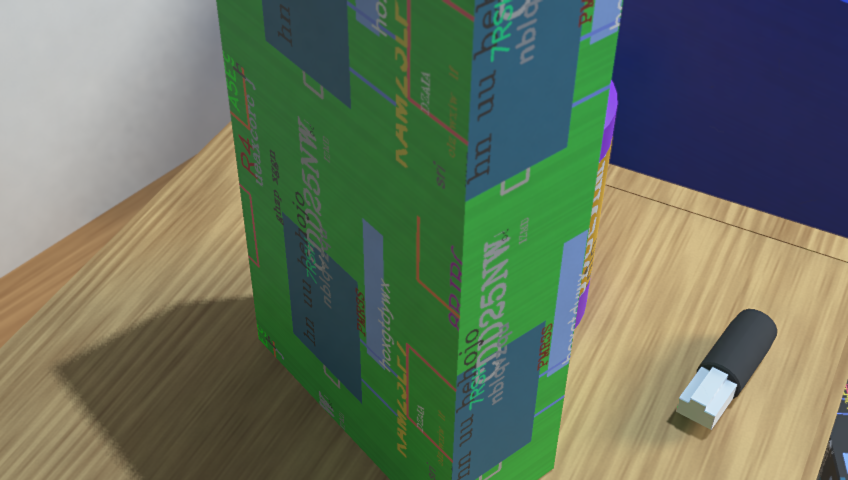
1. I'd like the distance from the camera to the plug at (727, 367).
Around 35.3 centimeters.
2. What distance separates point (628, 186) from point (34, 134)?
Around 51.3 centimeters.
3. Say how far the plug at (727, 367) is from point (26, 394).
Around 21.1 centimeters.
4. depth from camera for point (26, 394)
Around 36.0 centimeters.
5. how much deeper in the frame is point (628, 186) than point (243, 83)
Around 13.3 centimeters.
